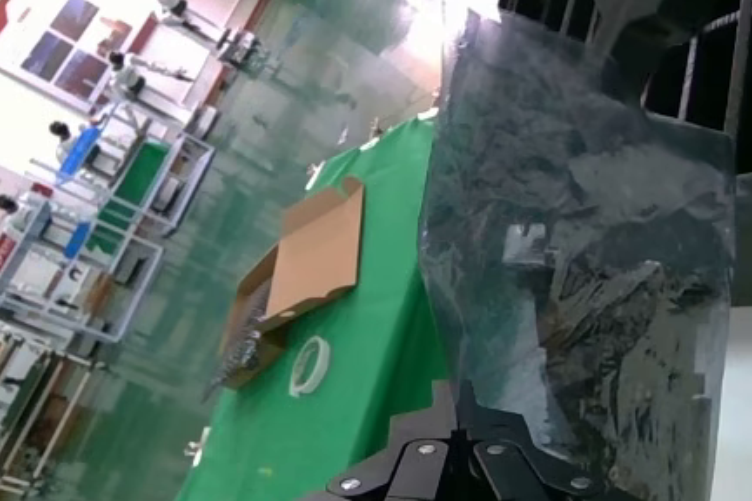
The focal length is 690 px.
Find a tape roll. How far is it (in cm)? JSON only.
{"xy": [302, 383], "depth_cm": 104.5}
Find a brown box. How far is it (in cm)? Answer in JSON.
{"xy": [310, 265], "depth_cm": 117.3}
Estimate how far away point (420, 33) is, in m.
3.833
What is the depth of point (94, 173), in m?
6.227
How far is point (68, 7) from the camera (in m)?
7.237
